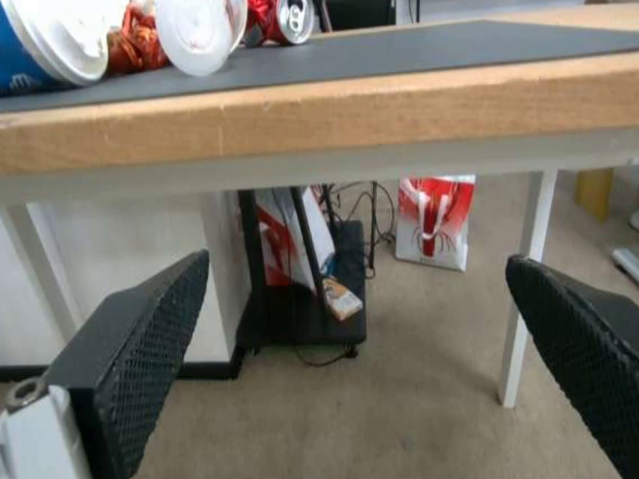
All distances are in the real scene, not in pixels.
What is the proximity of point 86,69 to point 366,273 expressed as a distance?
4.244 ft

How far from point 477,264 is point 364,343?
0.623 meters

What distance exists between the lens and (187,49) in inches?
10.94

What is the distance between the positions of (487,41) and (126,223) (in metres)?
0.960

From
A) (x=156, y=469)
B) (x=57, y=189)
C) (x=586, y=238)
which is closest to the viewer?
(x=57, y=189)

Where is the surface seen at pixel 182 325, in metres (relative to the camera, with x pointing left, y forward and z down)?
(0.038, 0.101, 0.018)

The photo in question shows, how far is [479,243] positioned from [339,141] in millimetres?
1607

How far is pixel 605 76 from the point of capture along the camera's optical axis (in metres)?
0.161

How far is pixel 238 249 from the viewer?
122.5cm

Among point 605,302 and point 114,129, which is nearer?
point 605,302

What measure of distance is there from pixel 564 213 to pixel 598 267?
433mm

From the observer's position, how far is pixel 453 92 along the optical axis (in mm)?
172

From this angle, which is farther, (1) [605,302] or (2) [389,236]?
(2) [389,236]

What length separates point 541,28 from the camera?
32.4 centimetres

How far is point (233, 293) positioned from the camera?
116.8cm

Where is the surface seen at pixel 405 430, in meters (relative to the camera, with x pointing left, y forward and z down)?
(-0.226, 0.941, 0.376)

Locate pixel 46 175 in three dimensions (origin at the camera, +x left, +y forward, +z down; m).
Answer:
(0.163, 0.218, -0.029)

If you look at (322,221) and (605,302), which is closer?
(605,302)

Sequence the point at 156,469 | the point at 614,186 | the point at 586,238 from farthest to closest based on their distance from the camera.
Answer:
the point at 614,186, the point at 586,238, the point at 156,469

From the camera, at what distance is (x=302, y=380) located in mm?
1103

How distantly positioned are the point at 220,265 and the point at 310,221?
0.307 m

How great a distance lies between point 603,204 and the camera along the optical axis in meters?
1.693

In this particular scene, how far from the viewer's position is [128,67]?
1.165 feet
